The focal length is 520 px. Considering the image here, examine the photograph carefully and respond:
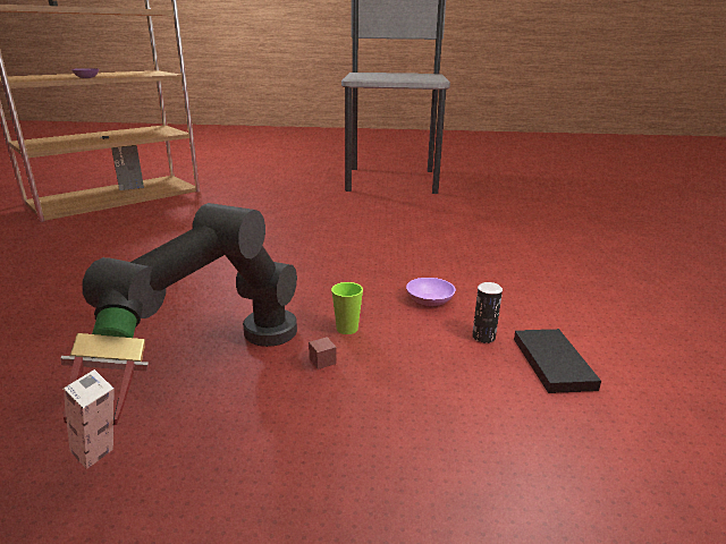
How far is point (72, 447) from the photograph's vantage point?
2.525ft

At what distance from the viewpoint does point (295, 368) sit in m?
1.084

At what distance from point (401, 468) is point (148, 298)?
1.704 feet

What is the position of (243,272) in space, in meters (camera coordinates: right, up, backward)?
(-0.243, -0.001, -1.054)

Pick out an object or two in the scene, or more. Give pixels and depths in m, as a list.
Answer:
- block [322, 353]: 1.071 m
- bowl [430, 291]: 1.394 m
- cup [347, 306]: 1.167 m
- box [90, 417]: 0.691 m

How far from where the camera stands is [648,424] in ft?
3.096

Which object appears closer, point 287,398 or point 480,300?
point 287,398

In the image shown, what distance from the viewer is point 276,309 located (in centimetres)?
115.1

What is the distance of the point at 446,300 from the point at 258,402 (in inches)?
21.69

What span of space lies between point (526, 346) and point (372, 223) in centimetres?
90.1

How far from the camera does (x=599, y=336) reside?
121.6cm

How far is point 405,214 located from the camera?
199.4cm

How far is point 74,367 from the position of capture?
2.534ft

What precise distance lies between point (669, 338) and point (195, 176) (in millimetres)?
1829

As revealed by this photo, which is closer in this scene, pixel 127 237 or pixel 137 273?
pixel 137 273

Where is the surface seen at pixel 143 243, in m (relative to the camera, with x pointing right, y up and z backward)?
(-0.719, 0.095, -1.700)

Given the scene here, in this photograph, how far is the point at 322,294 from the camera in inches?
54.73
